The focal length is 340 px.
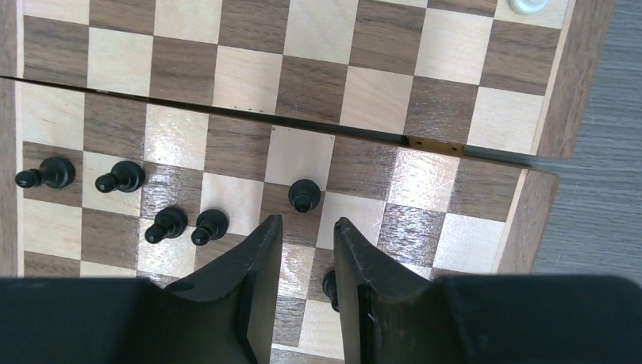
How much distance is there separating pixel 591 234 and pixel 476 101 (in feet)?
0.381

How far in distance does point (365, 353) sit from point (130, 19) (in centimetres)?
17.1

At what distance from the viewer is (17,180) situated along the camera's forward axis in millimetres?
146

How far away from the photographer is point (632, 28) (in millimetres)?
180

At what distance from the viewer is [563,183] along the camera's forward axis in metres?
0.196

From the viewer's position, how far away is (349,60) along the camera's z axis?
15.8cm

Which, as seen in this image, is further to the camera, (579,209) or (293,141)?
(579,209)

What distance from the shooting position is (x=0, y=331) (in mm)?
30

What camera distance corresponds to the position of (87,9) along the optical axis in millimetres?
154

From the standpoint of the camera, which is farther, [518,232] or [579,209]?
[579,209]

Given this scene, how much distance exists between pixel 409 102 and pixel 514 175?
0.063 m

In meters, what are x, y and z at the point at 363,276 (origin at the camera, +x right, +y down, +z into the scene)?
(0.010, 0.022, 0.081)

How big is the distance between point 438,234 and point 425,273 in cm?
2.2

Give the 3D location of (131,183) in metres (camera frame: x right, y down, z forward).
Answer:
(-0.091, 0.001, 0.162)

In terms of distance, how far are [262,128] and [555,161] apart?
0.162m

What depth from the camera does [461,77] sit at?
0.159 m

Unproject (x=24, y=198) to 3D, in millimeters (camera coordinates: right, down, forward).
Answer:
(-153, 8, 171)

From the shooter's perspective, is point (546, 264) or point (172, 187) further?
point (546, 264)

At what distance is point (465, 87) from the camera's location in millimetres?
160

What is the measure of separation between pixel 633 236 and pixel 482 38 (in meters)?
0.151

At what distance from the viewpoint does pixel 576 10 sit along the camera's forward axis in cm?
15.4
